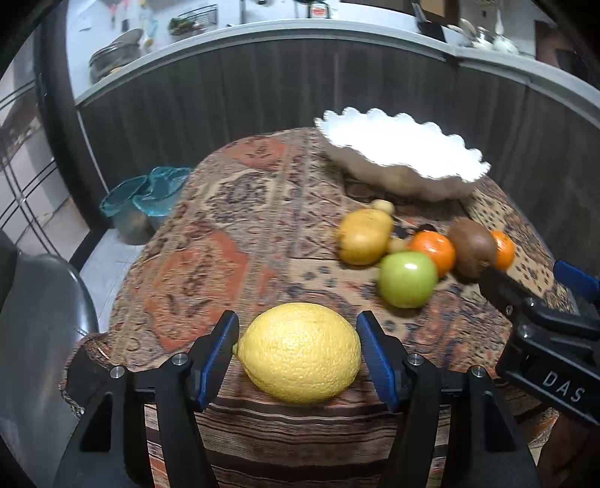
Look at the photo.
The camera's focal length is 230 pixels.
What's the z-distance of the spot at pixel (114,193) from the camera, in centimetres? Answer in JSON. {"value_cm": 85.9}
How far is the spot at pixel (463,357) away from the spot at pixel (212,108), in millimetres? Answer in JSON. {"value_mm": 968}
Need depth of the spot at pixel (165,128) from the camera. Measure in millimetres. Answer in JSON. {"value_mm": 756}
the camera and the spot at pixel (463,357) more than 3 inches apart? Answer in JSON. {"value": true}
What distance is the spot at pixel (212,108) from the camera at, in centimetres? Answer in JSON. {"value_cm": 70.6}
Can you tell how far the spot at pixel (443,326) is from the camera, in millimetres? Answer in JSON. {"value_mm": 160}
